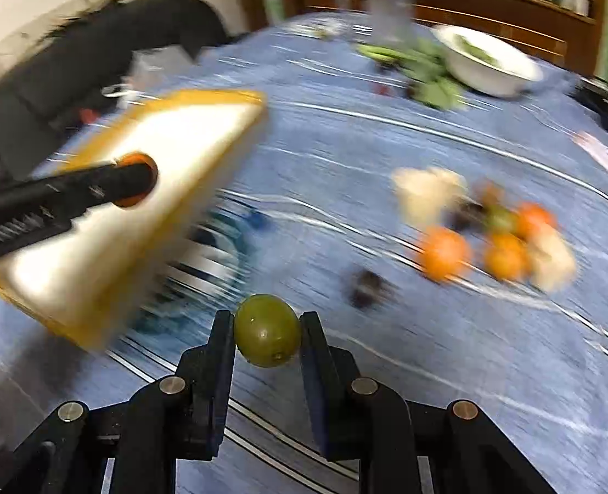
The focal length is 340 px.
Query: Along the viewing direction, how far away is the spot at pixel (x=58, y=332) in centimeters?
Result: 16.8 cm
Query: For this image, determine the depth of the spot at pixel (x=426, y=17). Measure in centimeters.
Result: 88.7 cm
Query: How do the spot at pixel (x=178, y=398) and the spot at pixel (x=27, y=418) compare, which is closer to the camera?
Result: the spot at pixel (x=178, y=398)
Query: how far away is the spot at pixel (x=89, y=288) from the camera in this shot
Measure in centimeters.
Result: 23.1 cm
